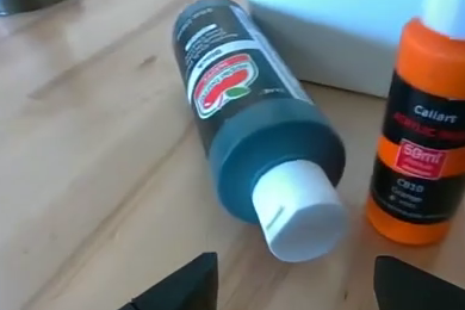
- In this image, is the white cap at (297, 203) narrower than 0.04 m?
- yes
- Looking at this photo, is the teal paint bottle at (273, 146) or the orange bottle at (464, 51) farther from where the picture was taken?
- the teal paint bottle
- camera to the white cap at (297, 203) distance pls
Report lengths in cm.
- ~11.2 cm
